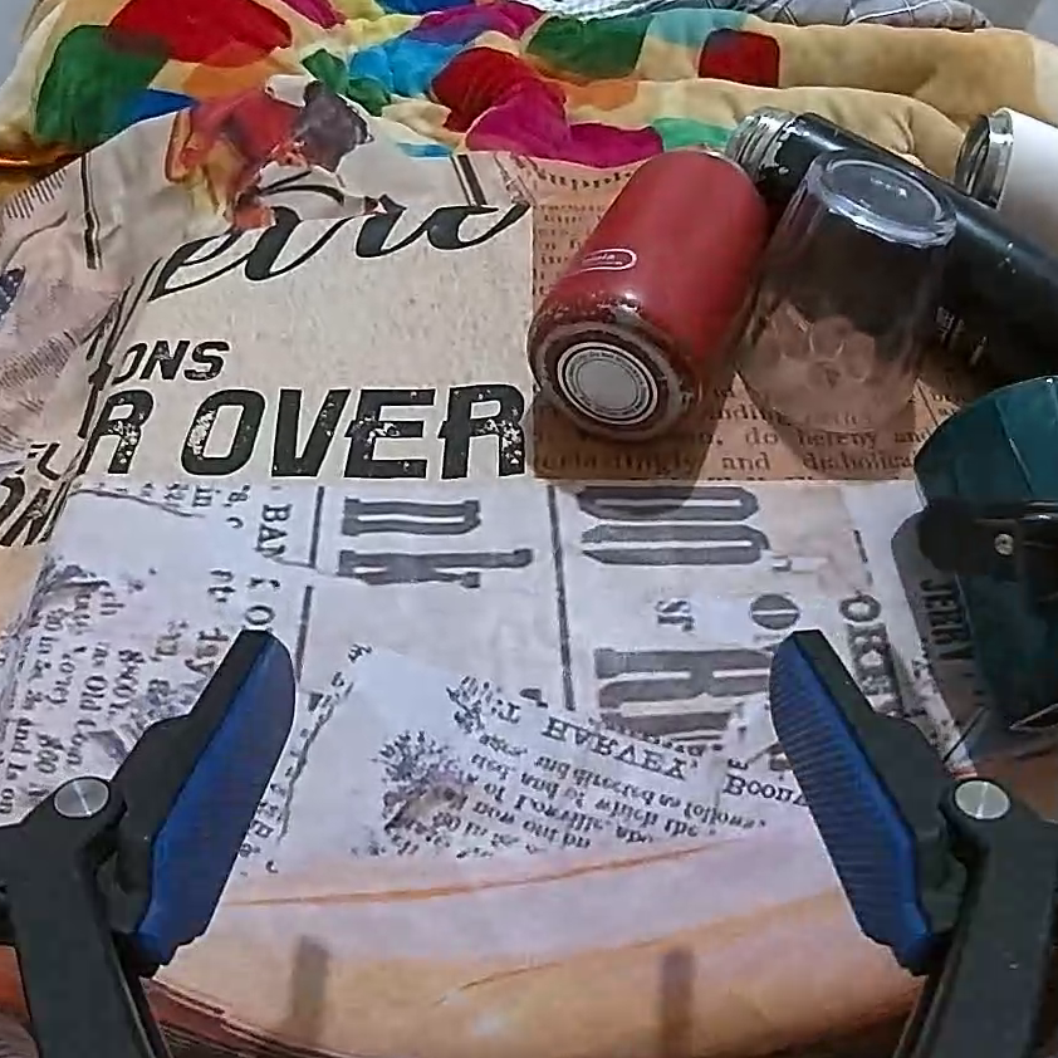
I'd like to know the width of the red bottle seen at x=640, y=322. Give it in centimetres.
5.5cm
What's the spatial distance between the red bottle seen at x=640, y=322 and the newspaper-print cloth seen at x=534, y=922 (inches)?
6.4in
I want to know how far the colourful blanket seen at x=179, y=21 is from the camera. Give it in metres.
0.571m
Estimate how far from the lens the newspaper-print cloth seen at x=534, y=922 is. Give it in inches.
6.2in
